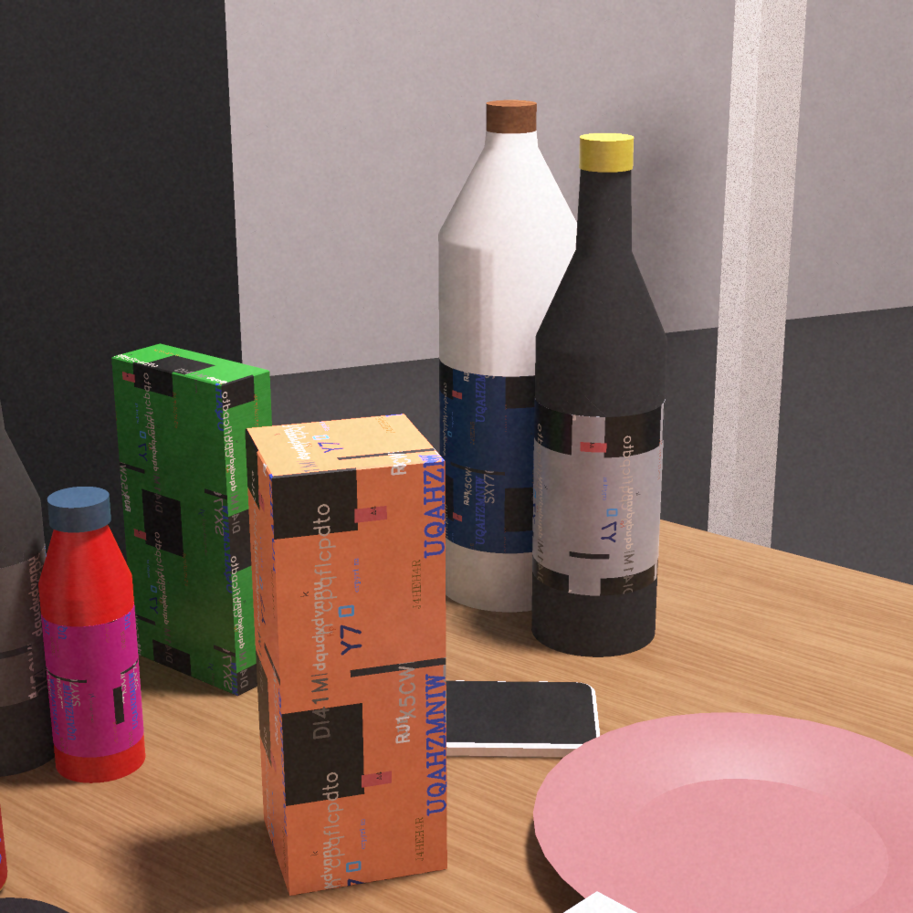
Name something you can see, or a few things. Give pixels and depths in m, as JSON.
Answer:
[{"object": "bottle", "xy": [90, 642], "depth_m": 0.802}]

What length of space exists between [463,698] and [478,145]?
3.149 meters

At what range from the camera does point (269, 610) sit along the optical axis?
27.84 inches

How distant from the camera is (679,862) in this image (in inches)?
29.61

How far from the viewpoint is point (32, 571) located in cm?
81.4

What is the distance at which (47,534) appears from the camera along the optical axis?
4.219 feet

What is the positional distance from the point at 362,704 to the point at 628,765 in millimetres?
174

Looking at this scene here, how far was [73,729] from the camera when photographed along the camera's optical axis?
819 mm

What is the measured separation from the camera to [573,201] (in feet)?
13.303

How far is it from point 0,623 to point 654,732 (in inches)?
13.32

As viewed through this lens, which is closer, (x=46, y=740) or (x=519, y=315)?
(x=46, y=740)

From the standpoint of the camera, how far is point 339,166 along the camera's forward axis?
380.5 cm

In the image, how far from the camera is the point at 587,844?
2.469 feet

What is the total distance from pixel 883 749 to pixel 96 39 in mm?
785

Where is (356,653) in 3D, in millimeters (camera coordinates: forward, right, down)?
(704, -43, 86)

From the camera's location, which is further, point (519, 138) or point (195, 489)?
point (519, 138)

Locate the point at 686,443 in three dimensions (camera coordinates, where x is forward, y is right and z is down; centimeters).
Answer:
(342.2, 48.6, -2.8)
